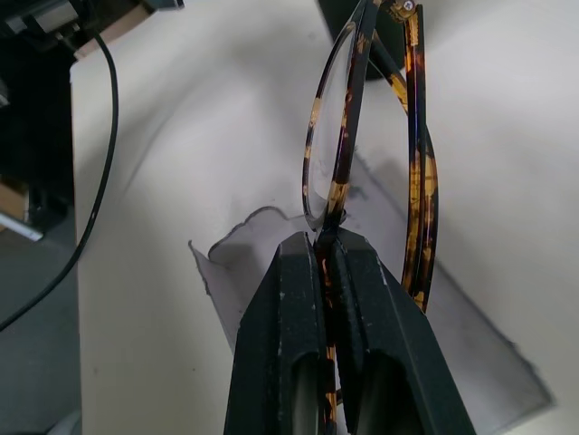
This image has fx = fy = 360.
dist the point at 97,191 to the point at 312,320? Report lengths in centimetres.
around 33cm

Tell me the distance between the point at 373,320 and the point at 431,347. Report lengths in centimetres.
around 1cm

depth from camera for the point at 252,149
Report lengths in centimetres.
around 28cm

The point at 300,328 is how far from the point at 110,208? Report lengths in centimetres.
around 29cm

Which one's nearer, the point at 312,320 or the point at 97,191?
the point at 312,320

does the point at 300,328 exceed 4.3cm in distance from the camera
Answer yes or no.
yes

Depth to the point at 110,208, please. Report lengths in centimetres.
around 31cm

